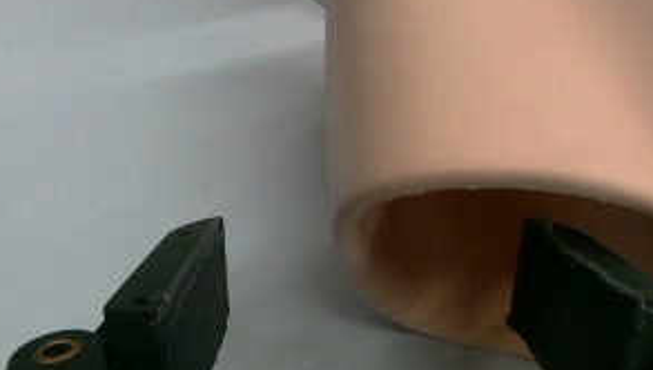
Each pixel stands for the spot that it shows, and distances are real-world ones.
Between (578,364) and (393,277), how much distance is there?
5.9 cm

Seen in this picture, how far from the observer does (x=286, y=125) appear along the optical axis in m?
0.197

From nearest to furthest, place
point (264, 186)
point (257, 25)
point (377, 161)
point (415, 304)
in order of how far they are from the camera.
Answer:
point (377, 161), point (415, 304), point (264, 186), point (257, 25)

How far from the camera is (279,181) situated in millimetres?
175

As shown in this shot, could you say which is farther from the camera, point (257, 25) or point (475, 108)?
point (257, 25)

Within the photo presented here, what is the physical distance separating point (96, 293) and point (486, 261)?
112mm

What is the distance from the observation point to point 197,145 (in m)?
0.183

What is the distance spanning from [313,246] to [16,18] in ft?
0.599

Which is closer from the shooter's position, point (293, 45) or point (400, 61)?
point (400, 61)

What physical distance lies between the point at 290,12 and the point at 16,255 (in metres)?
0.181

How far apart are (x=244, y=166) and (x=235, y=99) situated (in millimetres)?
40

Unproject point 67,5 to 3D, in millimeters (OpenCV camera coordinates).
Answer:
(-125, -87, 240)

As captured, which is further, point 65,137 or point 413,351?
point 65,137

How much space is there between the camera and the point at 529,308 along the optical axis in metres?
0.091

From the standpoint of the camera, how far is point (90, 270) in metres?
0.140

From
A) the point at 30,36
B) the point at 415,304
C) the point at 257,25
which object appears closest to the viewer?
the point at 415,304

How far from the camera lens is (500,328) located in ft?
0.451

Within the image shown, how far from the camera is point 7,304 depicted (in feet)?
0.424

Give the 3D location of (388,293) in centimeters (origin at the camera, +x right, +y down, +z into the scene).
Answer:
(1.7, 2.9, 12.8)

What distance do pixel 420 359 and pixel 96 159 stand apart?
0.128 meters

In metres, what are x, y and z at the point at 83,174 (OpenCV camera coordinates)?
(-0.083, -0.003, 0.166)

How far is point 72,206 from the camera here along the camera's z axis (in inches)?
6.14

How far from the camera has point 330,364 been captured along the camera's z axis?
0.423 ft
